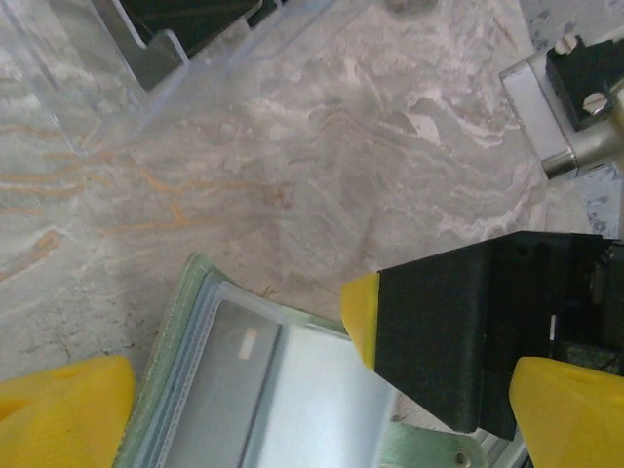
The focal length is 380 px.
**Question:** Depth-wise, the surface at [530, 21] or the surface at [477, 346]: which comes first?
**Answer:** the surface at [477, 346]

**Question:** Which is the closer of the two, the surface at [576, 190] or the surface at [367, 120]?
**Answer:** the surface at [367, 120]

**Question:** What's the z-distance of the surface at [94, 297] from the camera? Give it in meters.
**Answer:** 0.138 metres

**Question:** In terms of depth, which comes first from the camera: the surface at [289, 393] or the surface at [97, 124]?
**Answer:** the surface at [97, 124]

